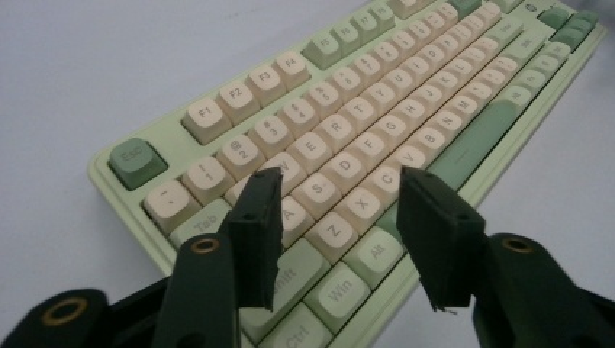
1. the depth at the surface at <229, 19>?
Close to 25.7 centimetres.
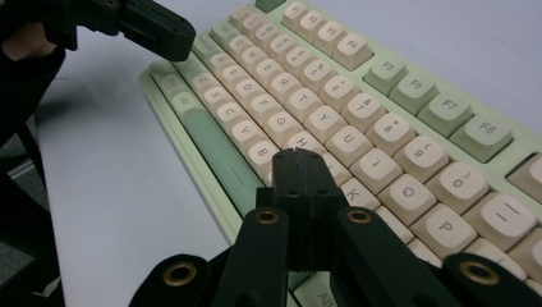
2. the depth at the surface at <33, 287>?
Close to 34.0 centimetres.
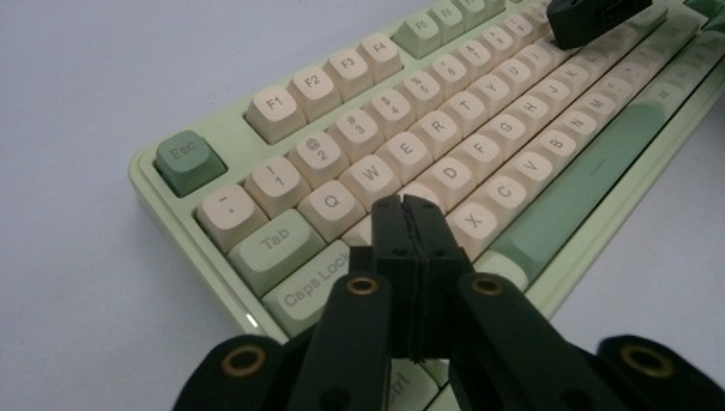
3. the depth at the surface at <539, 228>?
Close to 13.3 centimetres.
